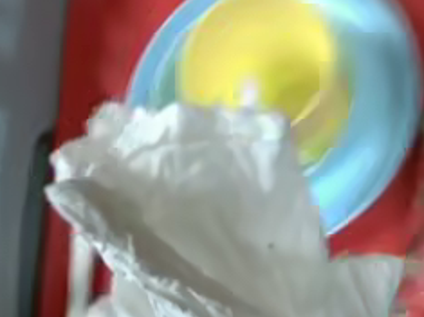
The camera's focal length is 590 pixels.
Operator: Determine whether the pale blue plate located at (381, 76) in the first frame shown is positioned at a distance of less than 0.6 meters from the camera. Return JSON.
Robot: {"answer": true}
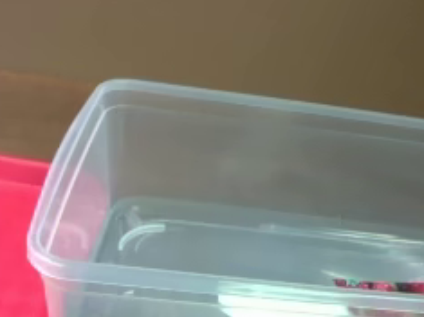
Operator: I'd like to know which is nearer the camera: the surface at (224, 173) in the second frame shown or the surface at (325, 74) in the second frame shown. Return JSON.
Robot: {"answer": "surface at (224, 173) in the second frame shown"}
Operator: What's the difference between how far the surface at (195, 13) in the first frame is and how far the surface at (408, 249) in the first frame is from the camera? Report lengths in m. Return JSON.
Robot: {"answer_m": 0.079}
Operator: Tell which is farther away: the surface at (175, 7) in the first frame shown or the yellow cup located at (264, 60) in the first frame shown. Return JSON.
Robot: {"answer": "surface at (175, 7) in the first frame shown"}
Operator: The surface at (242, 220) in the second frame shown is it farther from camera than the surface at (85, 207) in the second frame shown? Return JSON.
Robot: {"answer": true}
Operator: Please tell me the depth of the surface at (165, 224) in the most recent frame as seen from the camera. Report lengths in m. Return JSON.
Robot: {"answer_m": 0.415}
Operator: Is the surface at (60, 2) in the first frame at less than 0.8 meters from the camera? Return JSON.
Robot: {"answer": true}
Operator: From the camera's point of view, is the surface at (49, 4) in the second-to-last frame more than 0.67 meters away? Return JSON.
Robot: {"answer": false}
